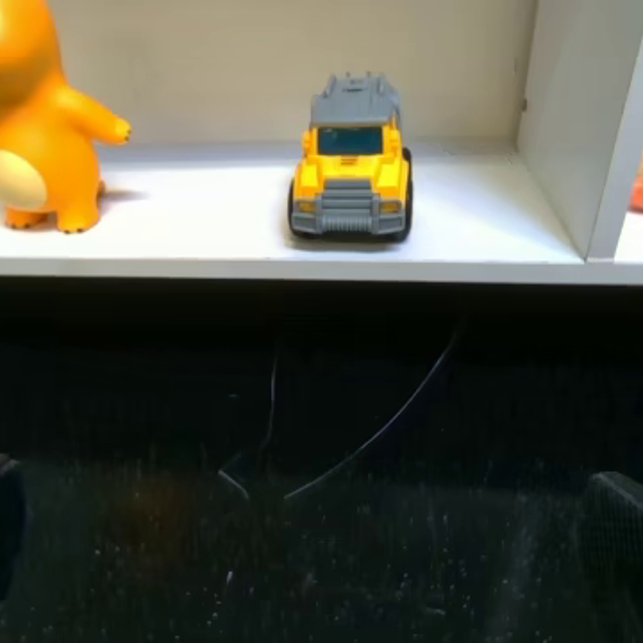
width of the toy truck at (352, 188) in scene: 0.053 m
sensor-to-toy truck at (352, 188) distance: 0.280 m
the toy truck at (352, 188) tip-to-tip length: 0.083 m
